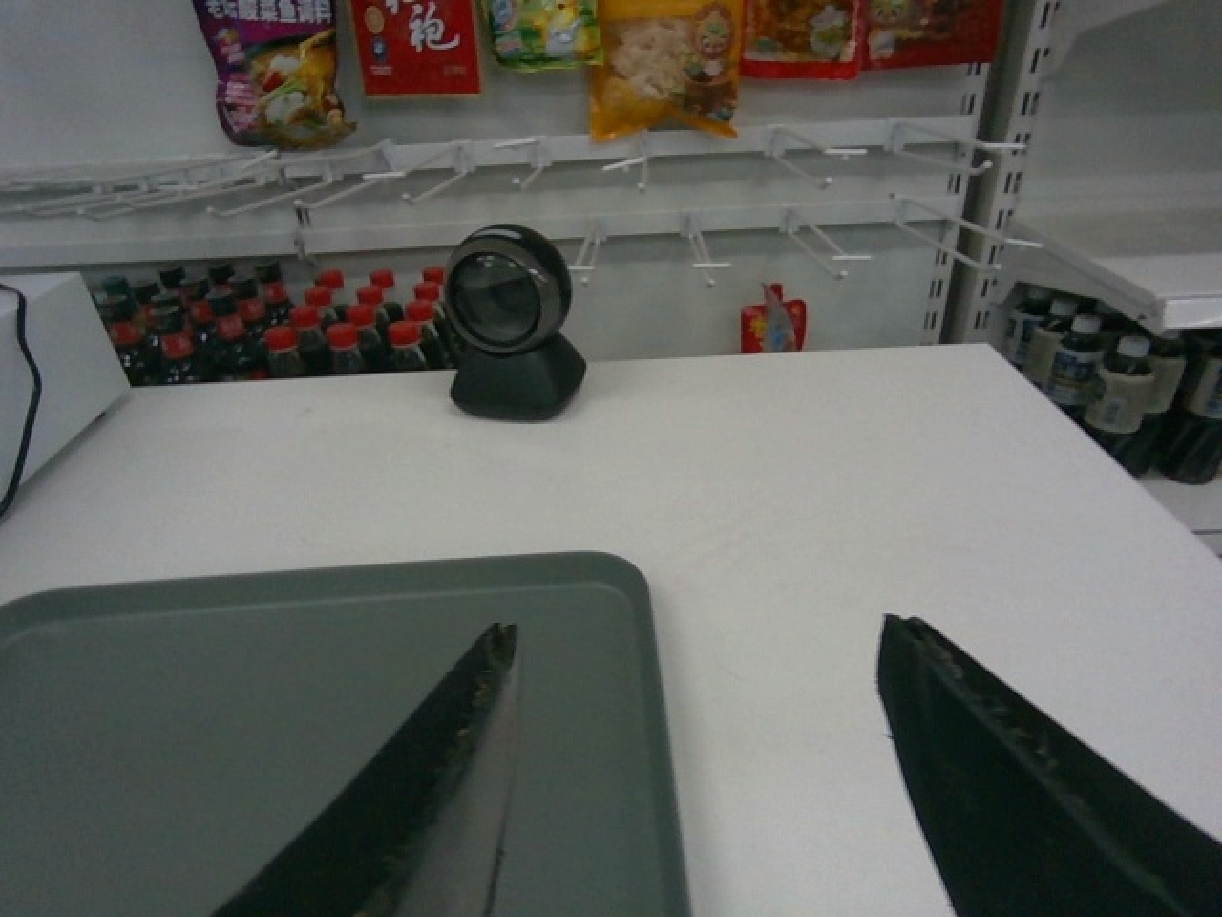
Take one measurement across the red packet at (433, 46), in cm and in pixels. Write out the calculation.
Real span ≈ 14.4 cm
Edge pixels: (359, 49), (477, 45)
Apparent span = sqrt((477 - 359)^2 + (49 - 45)^2) = 118 px
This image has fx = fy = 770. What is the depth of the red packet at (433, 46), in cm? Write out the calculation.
Distance = focal length * real span / apparent span = 770 * 14.4 / 118 = 94.0 cm
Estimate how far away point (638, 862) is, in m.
0.284
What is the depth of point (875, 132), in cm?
100.1
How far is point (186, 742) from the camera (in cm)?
34.1
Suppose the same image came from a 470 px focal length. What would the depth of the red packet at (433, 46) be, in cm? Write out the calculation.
Distance = focal length * real span / apparent span = 470 * 14.4 / 118 = 57.4 cm
